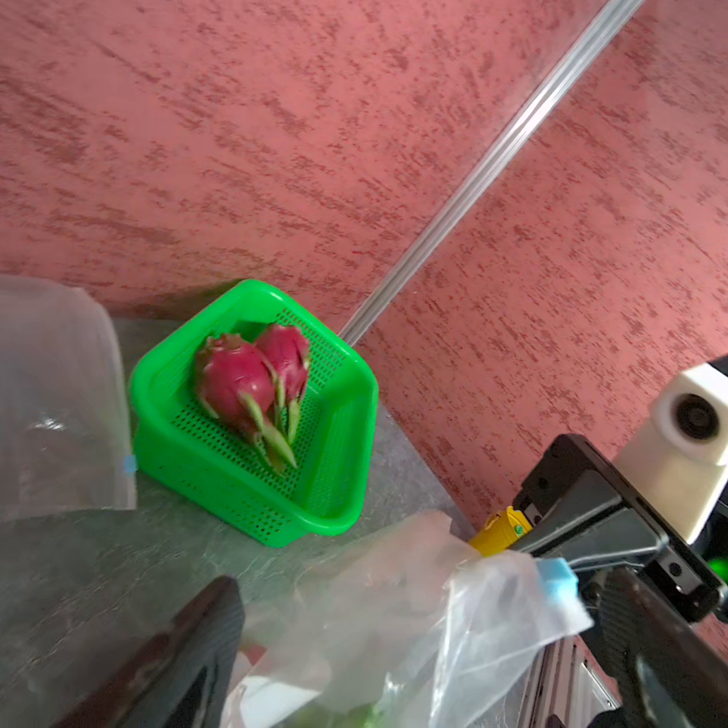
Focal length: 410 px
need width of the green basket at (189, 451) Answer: About 10.6 inches across.
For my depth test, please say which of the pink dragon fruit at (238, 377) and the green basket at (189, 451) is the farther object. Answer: The pink dragon fruit lies farther out.
